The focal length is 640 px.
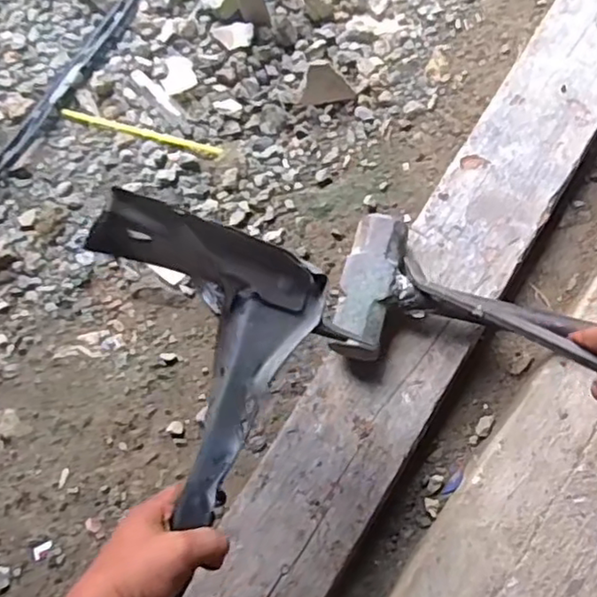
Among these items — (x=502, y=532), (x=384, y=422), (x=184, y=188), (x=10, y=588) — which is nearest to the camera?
(x=502, y=532)

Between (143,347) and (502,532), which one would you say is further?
(143,347)

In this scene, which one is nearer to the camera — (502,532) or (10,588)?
(502,532)

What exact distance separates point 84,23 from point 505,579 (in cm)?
106.2

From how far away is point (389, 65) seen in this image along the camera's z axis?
1.012 metres

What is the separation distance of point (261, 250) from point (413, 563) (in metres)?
0.416

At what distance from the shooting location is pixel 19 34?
1173 millimetres

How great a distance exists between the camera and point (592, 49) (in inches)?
34.85

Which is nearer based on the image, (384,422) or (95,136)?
(384,422)

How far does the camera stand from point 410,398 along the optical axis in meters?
0.757

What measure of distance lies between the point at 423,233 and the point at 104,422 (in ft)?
1.610

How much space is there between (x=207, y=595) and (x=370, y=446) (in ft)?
0.823

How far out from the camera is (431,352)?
2.487 feet

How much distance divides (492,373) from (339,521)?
10.60 inches

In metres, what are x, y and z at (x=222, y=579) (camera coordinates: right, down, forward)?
(-0.082, 0.326, 0.740)

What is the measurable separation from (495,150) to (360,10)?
0.373 meters

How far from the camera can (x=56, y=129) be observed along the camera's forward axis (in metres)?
1.080

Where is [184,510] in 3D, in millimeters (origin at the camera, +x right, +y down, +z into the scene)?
(-87, 172, 527)

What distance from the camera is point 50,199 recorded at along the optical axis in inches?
40.80

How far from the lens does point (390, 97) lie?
3.258 feet

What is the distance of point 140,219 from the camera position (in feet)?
1.676

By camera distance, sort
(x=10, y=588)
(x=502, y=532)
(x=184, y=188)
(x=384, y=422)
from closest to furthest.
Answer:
(x=502, y=532) → (x=384, y=422) → (x=10, y=588) → (x=184, y=188)

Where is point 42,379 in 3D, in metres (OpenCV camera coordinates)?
(-0.333, 0.113, 0.927)
